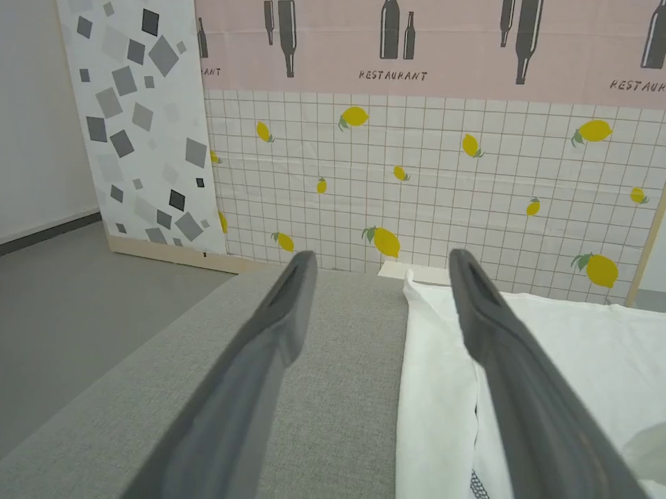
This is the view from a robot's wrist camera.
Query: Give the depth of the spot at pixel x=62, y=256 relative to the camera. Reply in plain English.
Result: Around 151.1cm.
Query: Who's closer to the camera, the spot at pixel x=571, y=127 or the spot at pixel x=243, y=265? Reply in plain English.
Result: The spot at pixel x=571, y=127 is nearer.
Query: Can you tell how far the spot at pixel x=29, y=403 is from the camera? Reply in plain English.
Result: It's 82.1cm away.
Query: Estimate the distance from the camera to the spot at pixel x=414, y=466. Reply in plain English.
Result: Close to 23.5cm.
